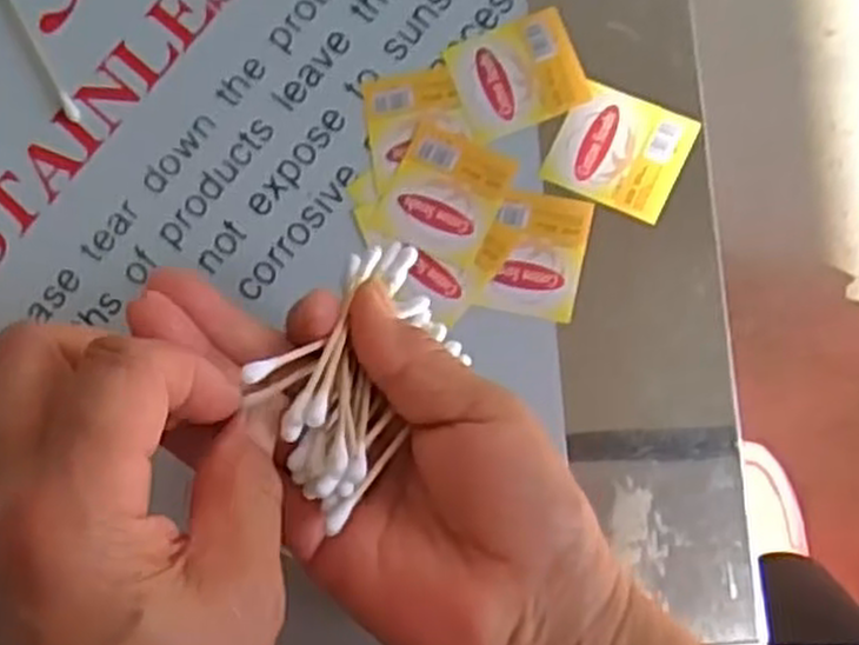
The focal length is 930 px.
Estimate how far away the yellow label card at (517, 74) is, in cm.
33.1
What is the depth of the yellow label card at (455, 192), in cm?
32.9
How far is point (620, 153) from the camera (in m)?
0.322
